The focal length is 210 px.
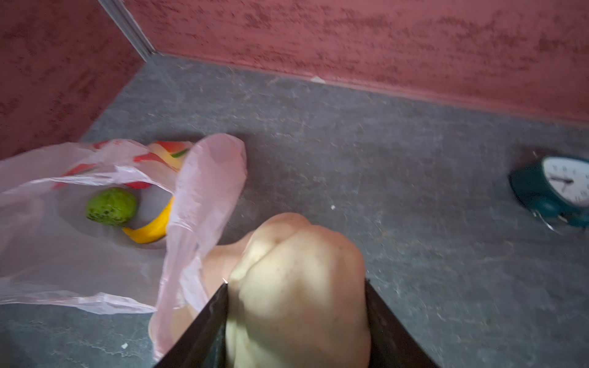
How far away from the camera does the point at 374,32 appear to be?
0.402 m

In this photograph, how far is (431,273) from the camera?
0.319m

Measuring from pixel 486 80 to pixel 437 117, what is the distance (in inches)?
3.96

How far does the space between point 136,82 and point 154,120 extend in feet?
0.575

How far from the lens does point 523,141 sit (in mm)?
387

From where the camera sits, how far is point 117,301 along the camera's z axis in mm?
239

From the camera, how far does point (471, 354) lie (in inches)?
10.85

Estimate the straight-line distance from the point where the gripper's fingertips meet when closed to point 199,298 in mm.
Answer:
126

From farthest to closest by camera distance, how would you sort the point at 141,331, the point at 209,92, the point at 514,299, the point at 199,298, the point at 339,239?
the point at 209,92 > the point at 141,331 > the point at 514,299 > the point at 199,298 > the point at 339,239

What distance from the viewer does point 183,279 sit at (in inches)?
7.66

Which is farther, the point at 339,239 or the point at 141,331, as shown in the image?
the point at 141,331

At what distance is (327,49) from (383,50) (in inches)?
4.72

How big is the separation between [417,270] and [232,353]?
340 millimetres

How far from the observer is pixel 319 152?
430mm

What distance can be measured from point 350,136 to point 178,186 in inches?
13.27

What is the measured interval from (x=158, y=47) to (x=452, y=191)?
87.4 centimetres

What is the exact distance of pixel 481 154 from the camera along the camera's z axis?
1.269 ft

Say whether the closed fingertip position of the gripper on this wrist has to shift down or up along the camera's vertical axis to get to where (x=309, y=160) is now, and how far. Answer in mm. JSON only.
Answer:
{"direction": "up", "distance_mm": 86}

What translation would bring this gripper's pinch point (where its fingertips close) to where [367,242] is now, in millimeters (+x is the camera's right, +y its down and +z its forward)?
(130, 49, 253)

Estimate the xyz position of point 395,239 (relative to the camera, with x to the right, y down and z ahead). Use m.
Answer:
(0.174, 0.094, 0.344)

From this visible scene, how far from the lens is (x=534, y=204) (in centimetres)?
31.8

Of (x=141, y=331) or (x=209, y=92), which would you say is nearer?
(x=141, y=331)

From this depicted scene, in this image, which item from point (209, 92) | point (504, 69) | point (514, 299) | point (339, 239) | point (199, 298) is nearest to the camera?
point (339, 239)

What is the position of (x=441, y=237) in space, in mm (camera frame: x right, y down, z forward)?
(245, 90, 337)

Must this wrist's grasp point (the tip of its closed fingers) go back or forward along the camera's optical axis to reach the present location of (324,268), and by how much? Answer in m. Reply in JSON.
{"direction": "back", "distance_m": 0.022}

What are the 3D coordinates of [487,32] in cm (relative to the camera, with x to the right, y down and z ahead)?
(32.5, -22.7, 34.2)

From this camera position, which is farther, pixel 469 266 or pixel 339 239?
pixel 469 266
